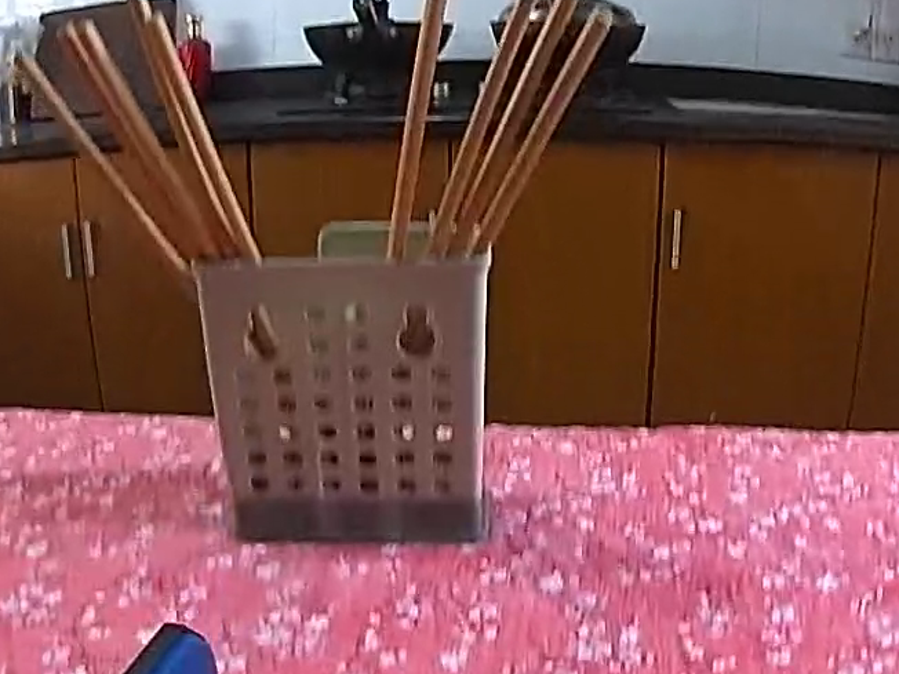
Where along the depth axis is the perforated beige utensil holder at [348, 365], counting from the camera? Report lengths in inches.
about 14.5 inches

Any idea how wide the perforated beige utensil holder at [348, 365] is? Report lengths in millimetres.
about 124 millimetres

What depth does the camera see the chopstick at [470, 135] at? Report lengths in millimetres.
about 314 millimetres

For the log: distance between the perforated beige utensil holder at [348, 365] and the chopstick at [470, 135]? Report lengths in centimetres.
about 11.8 centimetres

